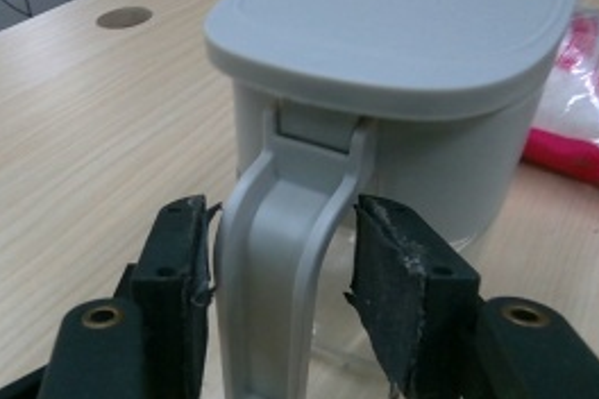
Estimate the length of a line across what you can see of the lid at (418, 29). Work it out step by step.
Actual size ≈ 7.1 cm
Opposite edges: (210, 15), (559, 40)
Apparent size = √((559 − 210)² + (40 − 15)²) = 350 px
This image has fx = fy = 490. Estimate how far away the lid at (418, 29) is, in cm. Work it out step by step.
Depth = focal length × actual size / apparent size = 490 × 7.1 / 350 = 9.9 cm
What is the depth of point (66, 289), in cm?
19.9
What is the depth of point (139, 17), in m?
0.427
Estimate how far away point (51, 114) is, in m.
0.306
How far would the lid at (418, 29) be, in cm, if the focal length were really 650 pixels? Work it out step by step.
Depth = focal length × actual size / apparent size = 650 × 7.1 / 350 = 13.2 cm
